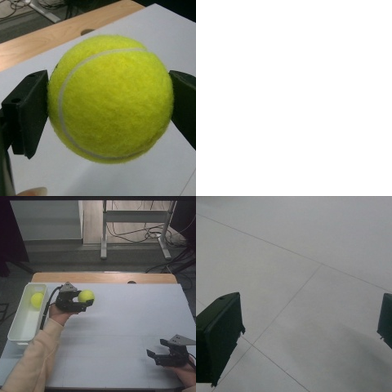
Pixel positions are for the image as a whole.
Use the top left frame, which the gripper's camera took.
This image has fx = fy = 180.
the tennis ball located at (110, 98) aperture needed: 65 mm
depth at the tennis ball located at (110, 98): 78 mm
